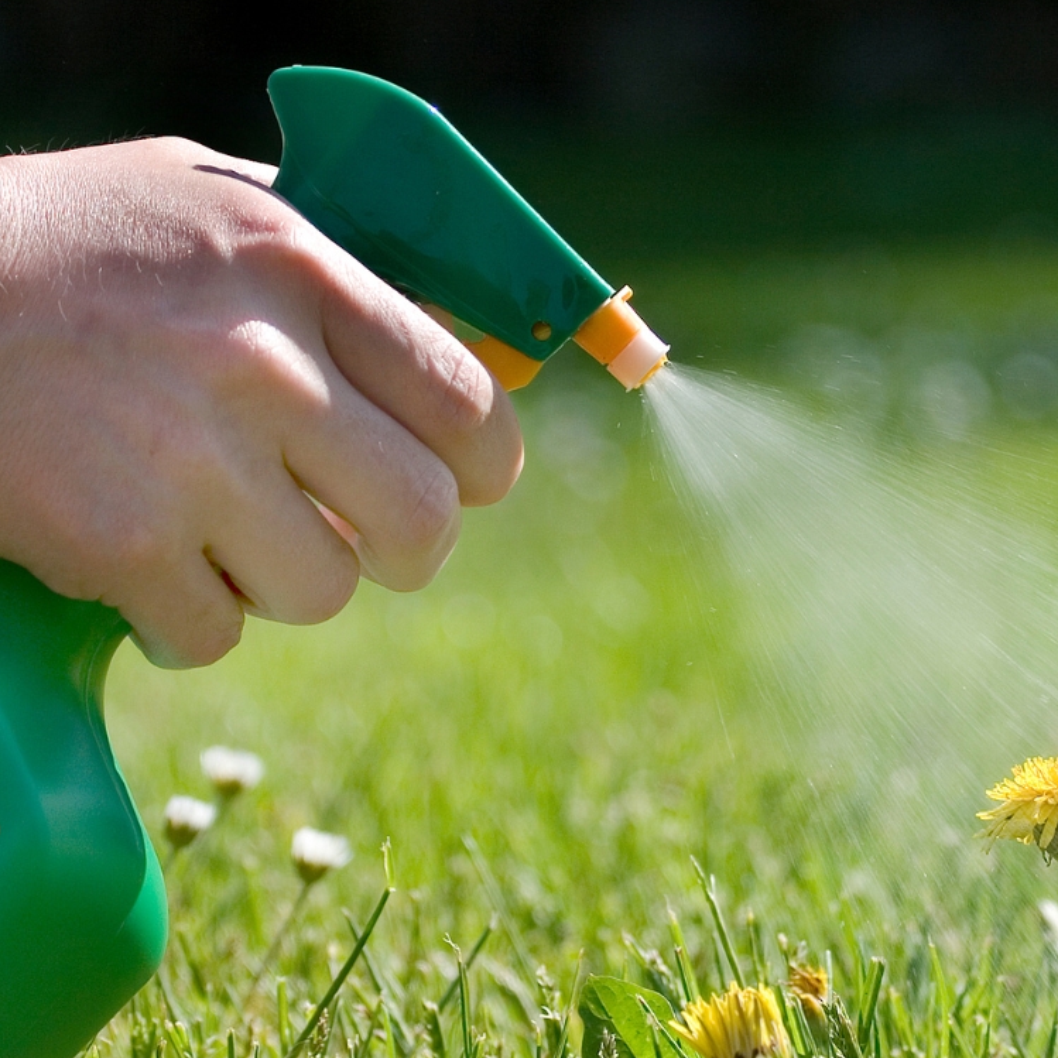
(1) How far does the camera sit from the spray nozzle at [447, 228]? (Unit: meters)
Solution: 0.724 m
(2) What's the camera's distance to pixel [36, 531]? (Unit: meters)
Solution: 0.688 m
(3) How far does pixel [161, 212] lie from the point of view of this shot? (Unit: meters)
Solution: 0.687 m
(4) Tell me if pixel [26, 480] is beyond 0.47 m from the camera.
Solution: Yes
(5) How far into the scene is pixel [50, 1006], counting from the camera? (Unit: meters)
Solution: 0.682 m
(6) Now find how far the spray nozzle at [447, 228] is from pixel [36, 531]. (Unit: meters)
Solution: 0.109 m
